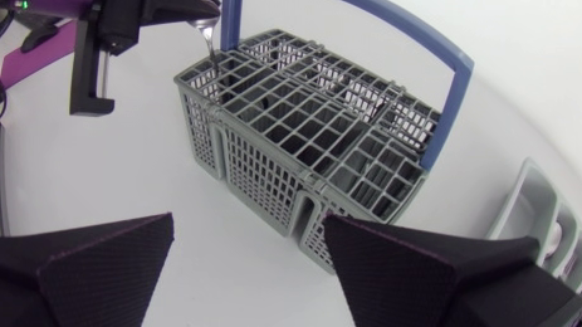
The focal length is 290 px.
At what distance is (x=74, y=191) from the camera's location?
27.5 centimetres

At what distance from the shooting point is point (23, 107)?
347 millimetres

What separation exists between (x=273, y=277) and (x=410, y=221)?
16.8 cm

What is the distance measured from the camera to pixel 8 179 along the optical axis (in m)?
0.260

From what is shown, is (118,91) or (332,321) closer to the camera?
(332,321)

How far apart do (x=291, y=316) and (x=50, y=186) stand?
327 millimetres

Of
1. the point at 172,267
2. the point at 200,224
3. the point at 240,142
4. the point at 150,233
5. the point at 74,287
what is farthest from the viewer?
the point at 200,224

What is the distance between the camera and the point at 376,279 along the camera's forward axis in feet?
0.250

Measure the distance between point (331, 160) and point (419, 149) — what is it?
0.074 metres

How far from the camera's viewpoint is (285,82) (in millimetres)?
242

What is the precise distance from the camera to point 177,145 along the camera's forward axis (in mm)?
340

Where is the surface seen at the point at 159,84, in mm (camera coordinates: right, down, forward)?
(-209, -125, 410)

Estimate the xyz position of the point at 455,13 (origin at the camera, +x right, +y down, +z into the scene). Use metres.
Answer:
(0.398, -0.335, 0.519)

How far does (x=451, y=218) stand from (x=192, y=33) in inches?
22.29

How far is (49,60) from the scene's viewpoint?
433 millimetres

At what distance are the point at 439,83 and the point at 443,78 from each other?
3.2cm

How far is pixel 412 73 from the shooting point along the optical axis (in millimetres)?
513

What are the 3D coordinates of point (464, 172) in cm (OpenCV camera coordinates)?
(25.7, 1.7, 36.7)

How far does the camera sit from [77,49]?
106mm

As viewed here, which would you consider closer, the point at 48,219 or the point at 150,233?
the point at 150,233

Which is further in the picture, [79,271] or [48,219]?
[48,219]

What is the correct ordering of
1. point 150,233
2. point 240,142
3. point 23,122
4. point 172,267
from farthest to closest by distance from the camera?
point 23,122
point 172,267
point 240,142
point 150,233

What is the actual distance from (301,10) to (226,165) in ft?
1.781
